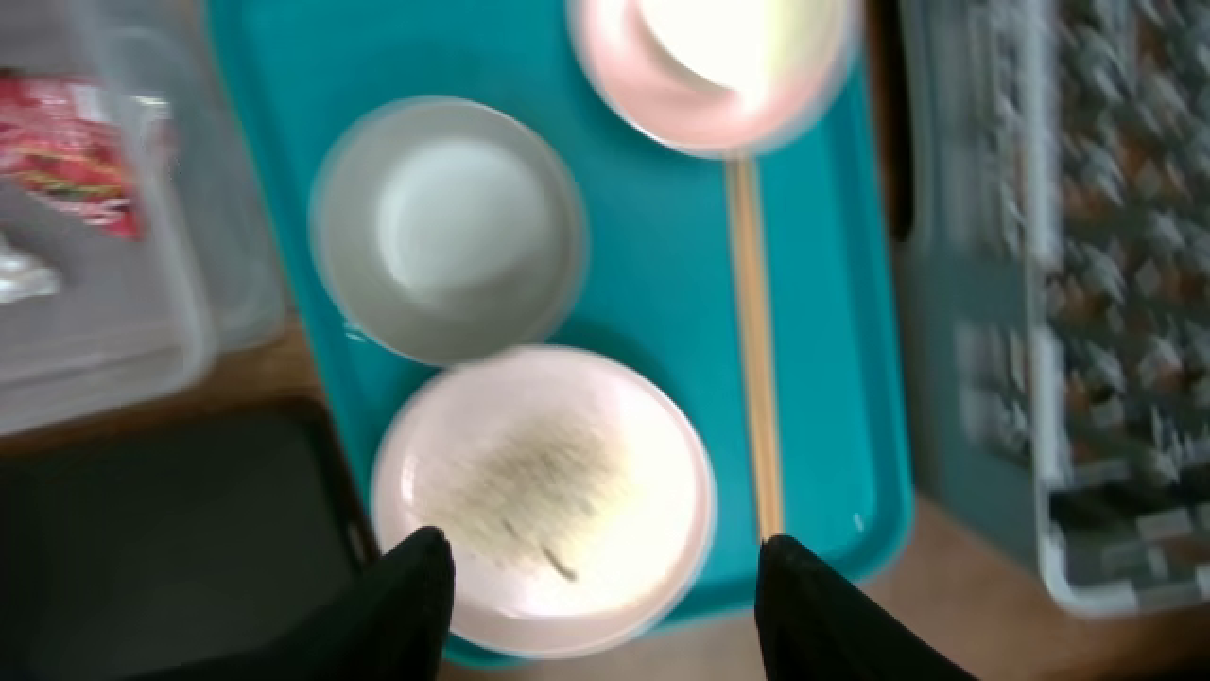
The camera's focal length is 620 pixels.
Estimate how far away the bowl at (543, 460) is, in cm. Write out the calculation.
Physical size ≈ 19.3 cm
Opposite edges: (442, 374), (653, 624)
Size in pixels = √((653 − 442)² + (624 − 374)²) = 327 px
Depth = focal length × physical size / size in pixels = 620 × 19.3 / 327 = 36.6 cm
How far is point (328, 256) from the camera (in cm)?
27.8
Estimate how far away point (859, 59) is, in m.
0.304
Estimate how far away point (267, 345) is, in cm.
33.2
